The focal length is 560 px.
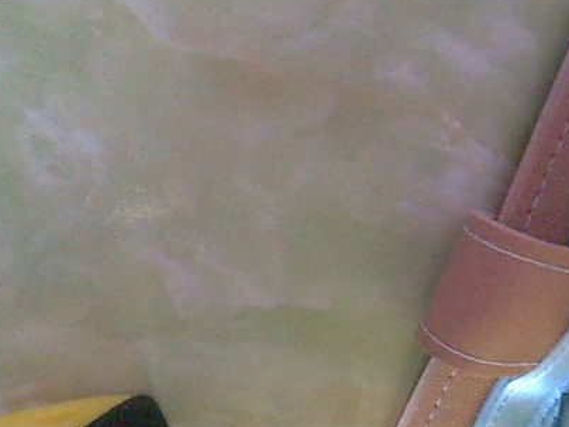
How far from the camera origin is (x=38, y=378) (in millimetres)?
87

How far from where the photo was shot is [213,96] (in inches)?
3.03

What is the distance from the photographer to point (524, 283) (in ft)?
0.233

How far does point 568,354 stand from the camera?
0.074 meters

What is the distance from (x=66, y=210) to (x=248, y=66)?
0.106 feet

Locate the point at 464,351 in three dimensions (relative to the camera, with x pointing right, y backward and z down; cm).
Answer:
(2.5, -7.5, 1.9)

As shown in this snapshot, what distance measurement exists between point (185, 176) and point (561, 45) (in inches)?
2.21

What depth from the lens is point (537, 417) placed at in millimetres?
80

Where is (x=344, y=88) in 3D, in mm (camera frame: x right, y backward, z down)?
(8, -76, -17)

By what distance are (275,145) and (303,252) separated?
1.6cm

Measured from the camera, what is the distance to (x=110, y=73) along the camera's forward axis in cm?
7.7

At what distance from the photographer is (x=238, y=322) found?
8.4 centimetres

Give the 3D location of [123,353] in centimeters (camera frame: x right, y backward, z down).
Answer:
(-2.4, -8.6, 2.1)

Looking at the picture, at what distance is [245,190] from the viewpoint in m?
0.080

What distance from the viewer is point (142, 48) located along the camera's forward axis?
2.99 inches

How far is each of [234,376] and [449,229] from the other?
4.0cm

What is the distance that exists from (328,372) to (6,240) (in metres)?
0.050

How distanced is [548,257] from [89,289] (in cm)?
6.5
